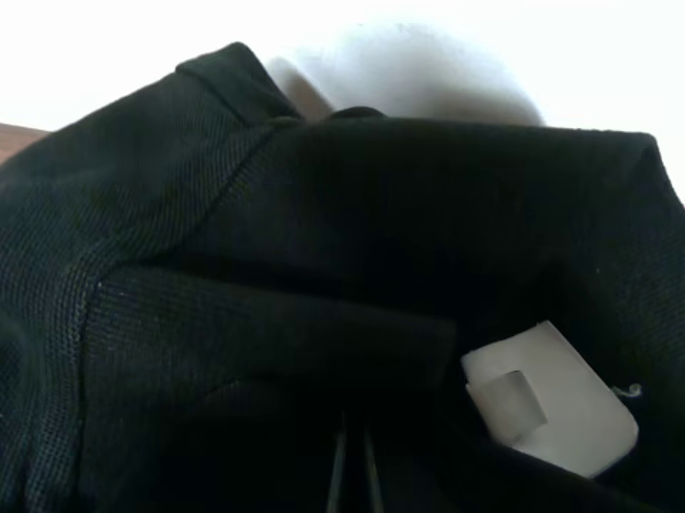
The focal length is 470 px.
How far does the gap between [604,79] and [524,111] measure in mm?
28

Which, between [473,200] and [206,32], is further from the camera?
[206,32]

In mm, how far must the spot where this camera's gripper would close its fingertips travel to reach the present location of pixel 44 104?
246

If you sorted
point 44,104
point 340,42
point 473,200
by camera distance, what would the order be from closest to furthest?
point 473,200
point 340,42
point 44,104

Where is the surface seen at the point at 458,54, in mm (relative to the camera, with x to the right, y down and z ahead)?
(39, -68, 155)

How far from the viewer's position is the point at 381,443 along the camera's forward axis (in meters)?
0.07

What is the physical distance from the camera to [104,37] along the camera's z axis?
7.47 inches

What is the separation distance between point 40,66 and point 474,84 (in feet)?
0.65

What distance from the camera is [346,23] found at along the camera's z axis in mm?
155

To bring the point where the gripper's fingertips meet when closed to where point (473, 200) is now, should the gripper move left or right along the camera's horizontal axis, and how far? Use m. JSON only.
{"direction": "right", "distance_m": 0.030}

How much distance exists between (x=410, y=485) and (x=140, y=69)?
0.672 ft

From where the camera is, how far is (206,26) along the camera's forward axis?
0.561 feet

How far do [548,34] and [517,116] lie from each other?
0.116 ft

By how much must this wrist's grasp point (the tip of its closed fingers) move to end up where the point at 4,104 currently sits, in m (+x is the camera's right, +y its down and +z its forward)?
(-0.186, -0.118, 0.159)

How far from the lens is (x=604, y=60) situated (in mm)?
143

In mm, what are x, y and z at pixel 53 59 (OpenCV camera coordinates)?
(-132, -90, 210)

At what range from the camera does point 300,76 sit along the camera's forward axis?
18.2 cm

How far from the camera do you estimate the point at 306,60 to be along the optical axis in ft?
0.57

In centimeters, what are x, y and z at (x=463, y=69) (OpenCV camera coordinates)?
(4.2, -6.5, 16.0)

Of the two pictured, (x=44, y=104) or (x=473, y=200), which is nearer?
(x=473, y=200)

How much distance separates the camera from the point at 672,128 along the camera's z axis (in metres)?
0.16

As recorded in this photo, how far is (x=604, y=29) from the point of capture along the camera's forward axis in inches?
5.32

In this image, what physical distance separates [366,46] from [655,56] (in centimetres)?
9.1

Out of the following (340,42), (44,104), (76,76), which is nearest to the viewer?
(340,42)

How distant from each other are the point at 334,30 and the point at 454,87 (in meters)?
0.05
